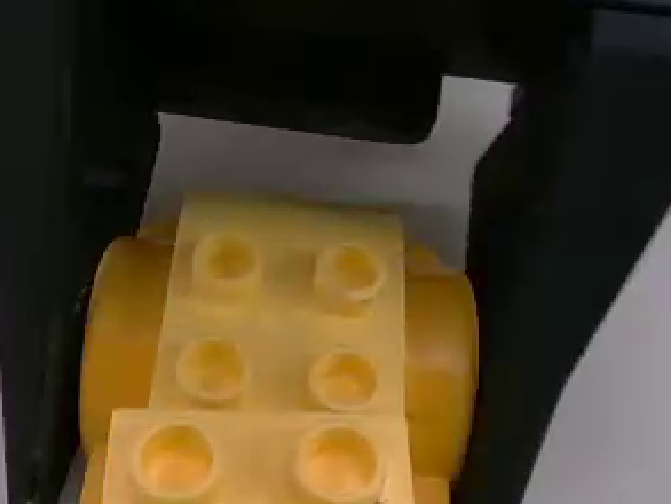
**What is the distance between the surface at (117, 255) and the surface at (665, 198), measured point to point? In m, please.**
That's roughly 0.074 m.

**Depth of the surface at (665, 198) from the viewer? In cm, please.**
Close to 11.3 cm.

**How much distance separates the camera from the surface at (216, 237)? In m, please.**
Roughly 0.123 m.

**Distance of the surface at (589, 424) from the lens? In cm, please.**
Around 16.1 cm.

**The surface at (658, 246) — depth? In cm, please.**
19.0 cm.

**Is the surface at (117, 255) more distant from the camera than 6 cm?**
yes

